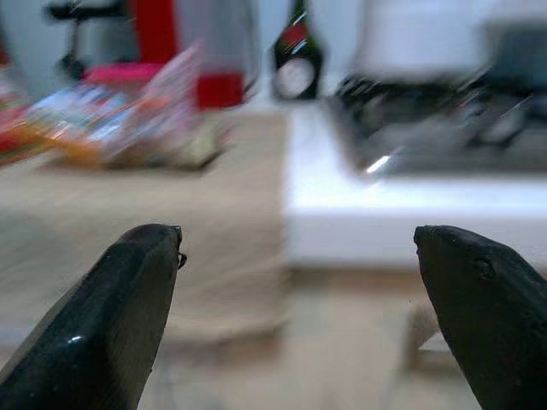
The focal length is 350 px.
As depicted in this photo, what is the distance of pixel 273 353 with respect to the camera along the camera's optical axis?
0.24 m

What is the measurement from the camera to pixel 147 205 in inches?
7.61

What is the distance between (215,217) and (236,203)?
0.64 inches

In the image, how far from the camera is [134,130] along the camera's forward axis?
0.729 feet

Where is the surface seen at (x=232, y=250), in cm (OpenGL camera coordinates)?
(-2.1, -2.7, -18.9)

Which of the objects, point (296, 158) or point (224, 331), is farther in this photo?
point (296, 158)

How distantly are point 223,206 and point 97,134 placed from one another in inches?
3.90

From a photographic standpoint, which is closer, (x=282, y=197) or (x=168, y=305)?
(x=168, y=305)

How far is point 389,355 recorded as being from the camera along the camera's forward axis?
235mm

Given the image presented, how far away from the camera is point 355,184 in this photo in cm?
22.9

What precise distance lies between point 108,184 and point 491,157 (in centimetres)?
26.0

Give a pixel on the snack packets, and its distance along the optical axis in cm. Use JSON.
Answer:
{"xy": [112, 120], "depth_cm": 22.6}

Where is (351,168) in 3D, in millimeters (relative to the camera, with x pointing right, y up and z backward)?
(60, 24, -255)

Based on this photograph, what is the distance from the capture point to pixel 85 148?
0.22 m

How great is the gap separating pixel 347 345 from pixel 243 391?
0.300ft

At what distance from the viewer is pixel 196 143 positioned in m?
0.22

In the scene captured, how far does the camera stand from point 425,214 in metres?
0.19

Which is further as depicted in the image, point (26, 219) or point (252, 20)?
point (252, 20)
